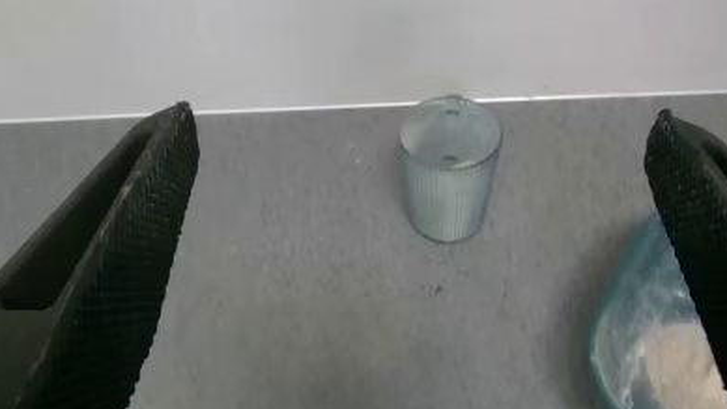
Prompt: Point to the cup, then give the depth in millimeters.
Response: (449,169), 459 mm

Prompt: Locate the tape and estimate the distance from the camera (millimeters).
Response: Not found

